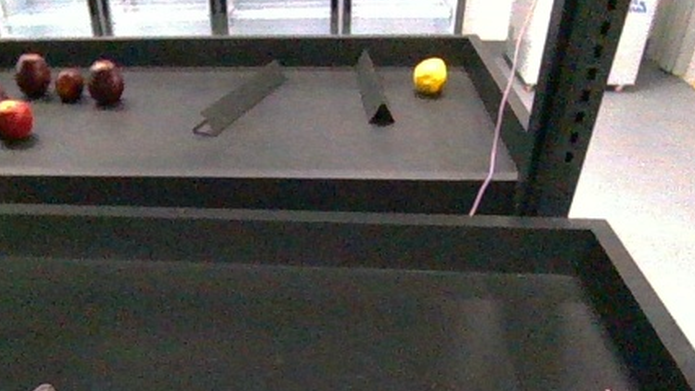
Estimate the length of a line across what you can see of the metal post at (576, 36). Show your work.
Physical size ≈ 7.4 cm
Edges: (551, 29), (616, 48)
Size in pixels = √((616 − 551)² + (48 − 29)²) = 68 px
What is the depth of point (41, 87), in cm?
141.3
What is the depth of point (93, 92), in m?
1.355
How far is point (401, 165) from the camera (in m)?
1.090
